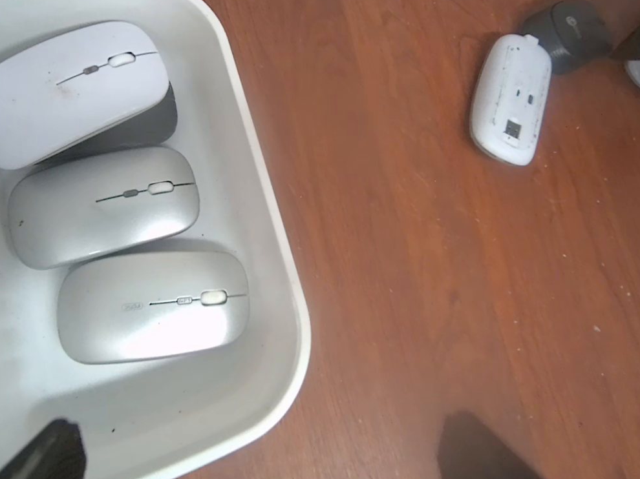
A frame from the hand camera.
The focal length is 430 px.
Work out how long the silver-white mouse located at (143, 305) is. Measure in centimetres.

about 10.9 centimetres

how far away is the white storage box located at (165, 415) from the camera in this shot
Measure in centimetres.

about 25.4 centimetres

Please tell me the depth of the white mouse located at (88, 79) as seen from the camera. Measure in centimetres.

about 24.5 centimetres

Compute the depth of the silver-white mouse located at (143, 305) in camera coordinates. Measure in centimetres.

about 24.7 centimetres

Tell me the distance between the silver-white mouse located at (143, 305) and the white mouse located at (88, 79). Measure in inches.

about 4.9 inches

